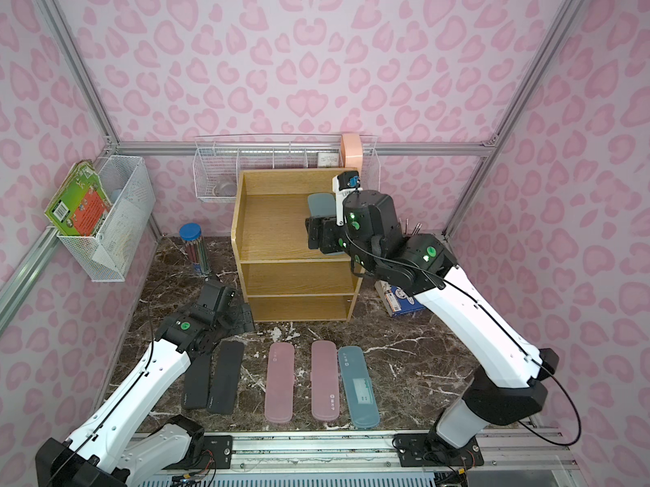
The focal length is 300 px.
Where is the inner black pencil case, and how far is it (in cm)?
(228, 372), 86.9 cm
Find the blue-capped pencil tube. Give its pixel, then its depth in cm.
(190, 233), 97.0 cm
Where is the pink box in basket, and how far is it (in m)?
(352, 146), 0.834 m
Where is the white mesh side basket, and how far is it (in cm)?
(109, 255), 74.0 cm
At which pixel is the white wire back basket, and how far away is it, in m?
(217, 161), 0.985 m
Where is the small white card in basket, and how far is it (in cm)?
(323, 159), 93.6 cm
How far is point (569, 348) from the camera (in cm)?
75.6
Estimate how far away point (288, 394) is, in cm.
83.7
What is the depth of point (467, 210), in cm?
114.6
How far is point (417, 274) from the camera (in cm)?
41.5
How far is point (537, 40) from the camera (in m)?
0.770
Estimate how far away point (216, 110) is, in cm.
90.6
